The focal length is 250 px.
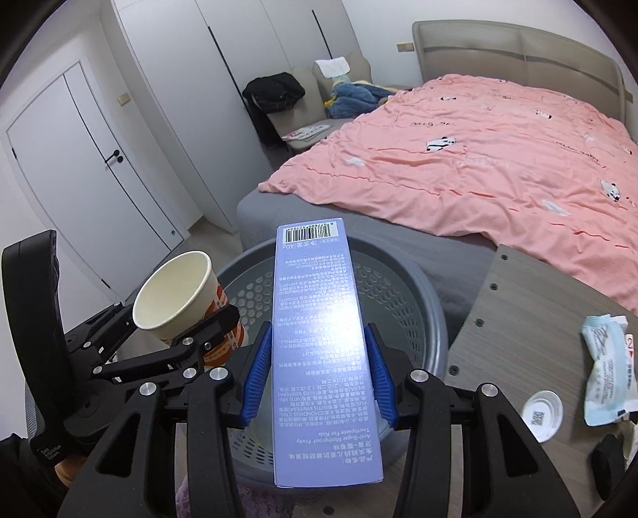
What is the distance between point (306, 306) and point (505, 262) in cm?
21.3

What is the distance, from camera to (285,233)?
0.149m

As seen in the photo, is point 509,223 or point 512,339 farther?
point 509,223

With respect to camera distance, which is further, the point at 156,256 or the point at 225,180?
the point at 156,256

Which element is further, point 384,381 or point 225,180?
point 225,180

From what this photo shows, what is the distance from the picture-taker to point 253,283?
305 millimetres

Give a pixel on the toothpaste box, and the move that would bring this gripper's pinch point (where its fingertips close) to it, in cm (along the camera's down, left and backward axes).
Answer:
[319,319], offset (-1.2, 0.1, 1.7)

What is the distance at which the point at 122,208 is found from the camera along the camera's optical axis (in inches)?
55.07

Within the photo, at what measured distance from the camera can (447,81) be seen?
1.213m

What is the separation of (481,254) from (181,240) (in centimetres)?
213.9

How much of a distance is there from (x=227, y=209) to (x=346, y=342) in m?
1.632

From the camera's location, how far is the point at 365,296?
0.308 metres

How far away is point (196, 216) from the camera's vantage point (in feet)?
6.263

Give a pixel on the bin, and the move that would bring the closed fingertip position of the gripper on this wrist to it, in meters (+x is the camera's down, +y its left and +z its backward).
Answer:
(433, 302), offset (-0.009, -0.088, -0.046)

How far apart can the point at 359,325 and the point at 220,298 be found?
0.094 meters

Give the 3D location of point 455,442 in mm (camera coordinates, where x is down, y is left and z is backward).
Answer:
(122, -95, -118)

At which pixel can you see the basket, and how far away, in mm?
[398, 286], 232 mm

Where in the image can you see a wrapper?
[601, 365]

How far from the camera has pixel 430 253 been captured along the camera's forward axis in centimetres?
40.7

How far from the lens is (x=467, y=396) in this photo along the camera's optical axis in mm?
67

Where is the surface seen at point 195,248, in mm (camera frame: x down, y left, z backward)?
(-145, 960, -1721)
